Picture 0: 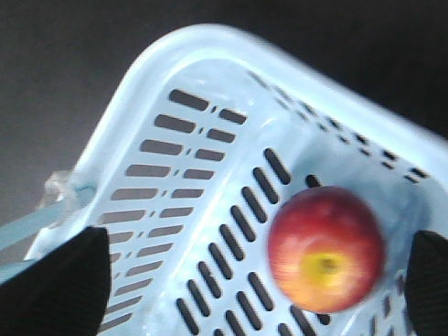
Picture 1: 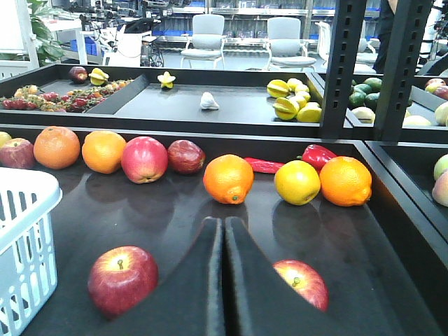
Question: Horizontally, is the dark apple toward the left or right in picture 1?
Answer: left

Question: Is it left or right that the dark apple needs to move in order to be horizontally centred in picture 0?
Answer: left

